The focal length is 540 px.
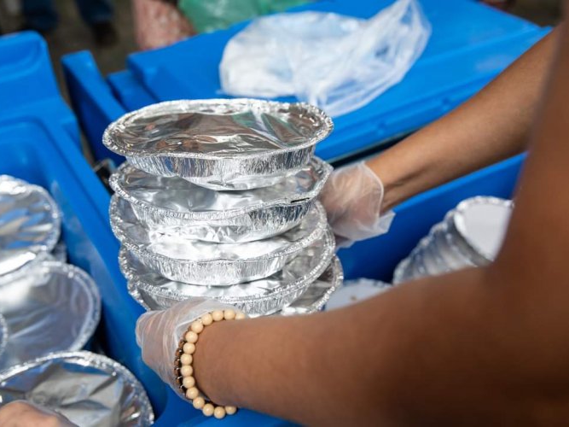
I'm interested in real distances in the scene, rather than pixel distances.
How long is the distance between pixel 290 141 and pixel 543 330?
1.32 ft

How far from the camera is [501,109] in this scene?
2.49 feet

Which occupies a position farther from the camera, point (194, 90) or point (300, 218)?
point (194, 90)

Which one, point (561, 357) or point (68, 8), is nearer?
point (561, 357)

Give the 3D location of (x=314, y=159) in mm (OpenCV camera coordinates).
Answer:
(40, -73, 726)

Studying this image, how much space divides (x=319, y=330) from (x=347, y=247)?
56cm

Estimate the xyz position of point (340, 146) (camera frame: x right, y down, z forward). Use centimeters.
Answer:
(11, -13, 103)

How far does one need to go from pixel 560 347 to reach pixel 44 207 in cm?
92

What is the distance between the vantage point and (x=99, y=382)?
2.48 ft

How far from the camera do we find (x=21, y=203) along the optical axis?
3.30ft

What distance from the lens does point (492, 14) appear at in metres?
1.33

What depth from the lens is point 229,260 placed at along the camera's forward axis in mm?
600

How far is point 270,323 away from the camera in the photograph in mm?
461

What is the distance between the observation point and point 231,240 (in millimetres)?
628

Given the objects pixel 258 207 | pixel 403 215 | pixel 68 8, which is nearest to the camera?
pixel 258 207

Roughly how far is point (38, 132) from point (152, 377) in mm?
608

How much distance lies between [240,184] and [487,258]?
0.51 meters

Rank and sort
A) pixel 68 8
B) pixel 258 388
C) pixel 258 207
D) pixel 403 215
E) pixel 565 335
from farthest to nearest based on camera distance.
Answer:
pixel 68 8
pixel 403 215
pixel 258 207
pixel 258 388
pixel 565 335

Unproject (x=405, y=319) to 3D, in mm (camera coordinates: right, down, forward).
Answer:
(78, 68, 347)

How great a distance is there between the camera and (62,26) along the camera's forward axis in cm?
309

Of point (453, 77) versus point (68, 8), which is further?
point (68, 8)

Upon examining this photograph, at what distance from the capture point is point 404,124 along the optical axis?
1092mm

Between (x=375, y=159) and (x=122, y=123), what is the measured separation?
0.38m
